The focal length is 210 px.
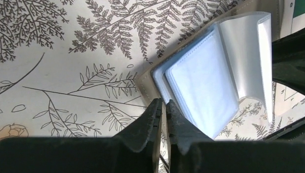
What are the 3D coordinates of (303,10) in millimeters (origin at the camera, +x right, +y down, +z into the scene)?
(173, -87, 227)

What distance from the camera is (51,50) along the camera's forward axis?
0.410 feet

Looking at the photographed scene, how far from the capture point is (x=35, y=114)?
134 millimetres

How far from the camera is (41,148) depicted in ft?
0.11

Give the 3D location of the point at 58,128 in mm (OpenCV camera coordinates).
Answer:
(-61, 27, 143)

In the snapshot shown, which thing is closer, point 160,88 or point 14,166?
point 14,166

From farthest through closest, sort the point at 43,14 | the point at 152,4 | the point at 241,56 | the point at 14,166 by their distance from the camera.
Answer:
the point at 241,56 → the point at 152,4 → the point at 43,14 → the point at 14,166

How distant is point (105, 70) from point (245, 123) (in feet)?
0.61

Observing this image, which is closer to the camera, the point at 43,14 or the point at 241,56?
the point at 43,14

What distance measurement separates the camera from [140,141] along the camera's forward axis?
0.08 meters

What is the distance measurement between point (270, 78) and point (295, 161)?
0.15 metres

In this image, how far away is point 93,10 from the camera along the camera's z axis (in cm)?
12.8

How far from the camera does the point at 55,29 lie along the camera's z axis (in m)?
0.12

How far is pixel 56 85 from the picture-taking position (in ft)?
0.44

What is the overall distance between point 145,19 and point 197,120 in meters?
0.09

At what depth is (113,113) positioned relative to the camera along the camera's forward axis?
0.16m

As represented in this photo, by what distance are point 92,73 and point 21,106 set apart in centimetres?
4.4

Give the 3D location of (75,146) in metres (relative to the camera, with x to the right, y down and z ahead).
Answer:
(-0.012, 0.009, 0.034)

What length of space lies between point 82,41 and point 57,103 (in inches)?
1.66

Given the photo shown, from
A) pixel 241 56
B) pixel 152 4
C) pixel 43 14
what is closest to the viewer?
pixel 43 14

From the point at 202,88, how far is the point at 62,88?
10.3 centimetres

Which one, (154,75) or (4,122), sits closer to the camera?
(4,122)

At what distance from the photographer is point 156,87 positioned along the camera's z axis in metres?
0.16
